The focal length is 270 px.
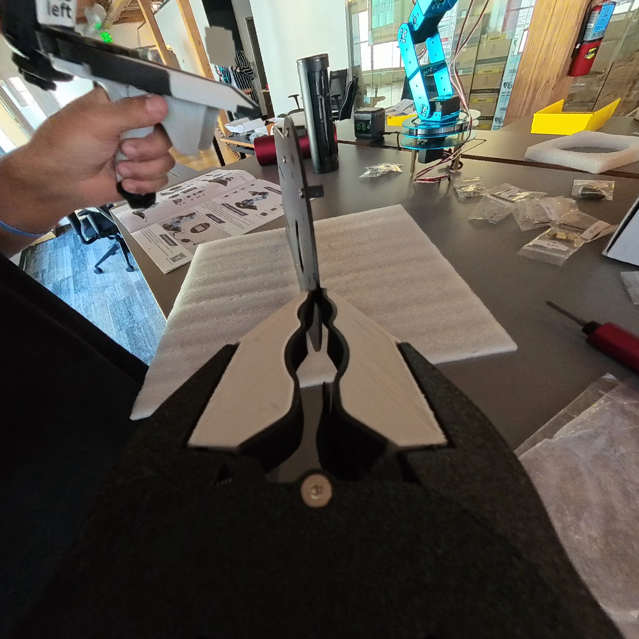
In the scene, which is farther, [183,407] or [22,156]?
[22,156]

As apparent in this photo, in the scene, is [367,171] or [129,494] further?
[367,171]

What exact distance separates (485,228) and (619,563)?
31.1 centimetres

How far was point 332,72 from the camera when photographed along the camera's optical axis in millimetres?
4629

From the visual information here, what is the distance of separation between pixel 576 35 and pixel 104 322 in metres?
3.840

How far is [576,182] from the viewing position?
1.180ft

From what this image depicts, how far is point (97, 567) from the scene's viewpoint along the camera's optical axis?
4.5cm

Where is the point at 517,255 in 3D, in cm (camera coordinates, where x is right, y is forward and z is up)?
(20.8, 28.2, 6.7)

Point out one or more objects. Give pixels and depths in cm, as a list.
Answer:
- dark worktop (449, 214): 36.7 cm

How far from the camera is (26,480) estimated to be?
151mm

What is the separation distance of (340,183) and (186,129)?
1.100 feet

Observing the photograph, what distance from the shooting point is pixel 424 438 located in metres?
0.065

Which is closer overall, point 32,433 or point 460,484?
point 460,484

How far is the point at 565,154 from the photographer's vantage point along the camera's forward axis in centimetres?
40.8

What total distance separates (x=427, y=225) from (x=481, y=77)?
4463 millimetres

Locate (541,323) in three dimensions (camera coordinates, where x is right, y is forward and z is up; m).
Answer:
(0.181, 0.219, -0.003)

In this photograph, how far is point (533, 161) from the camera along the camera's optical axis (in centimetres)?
44.9

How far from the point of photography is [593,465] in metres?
0.147
